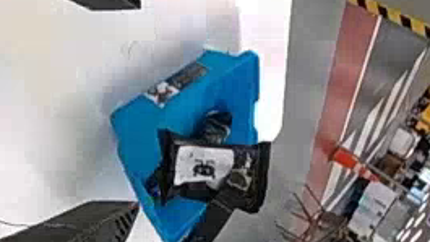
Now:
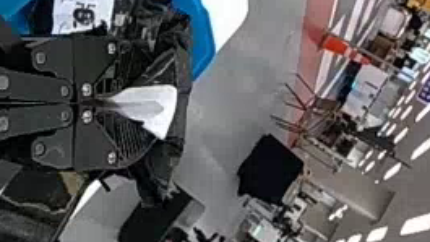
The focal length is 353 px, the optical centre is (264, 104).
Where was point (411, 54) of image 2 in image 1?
[420, 175]
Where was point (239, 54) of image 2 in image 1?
hidden
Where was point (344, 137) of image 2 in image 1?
out of view
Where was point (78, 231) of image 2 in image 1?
out of view
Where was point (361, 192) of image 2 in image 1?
out of view
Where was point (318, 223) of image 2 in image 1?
out of view
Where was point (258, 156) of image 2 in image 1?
out of view
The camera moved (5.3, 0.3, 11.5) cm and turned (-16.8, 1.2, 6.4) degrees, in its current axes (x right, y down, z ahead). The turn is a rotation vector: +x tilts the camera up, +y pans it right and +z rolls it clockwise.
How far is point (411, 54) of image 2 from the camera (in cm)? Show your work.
In image 1: (420, 175)
Lens distortion: small
Corrected for the turn = (420, 175) rotated by (16.8, -1.2, -6.4) degrees = (411, 53)
Disparity in y = 53 - 54 = -1 px, too small to triangulate
Estimated depth: about 844.0 cm
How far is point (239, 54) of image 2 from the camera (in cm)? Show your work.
In image 1: hidden, so can't triangulate
Estimated depth: about 287.2 cm
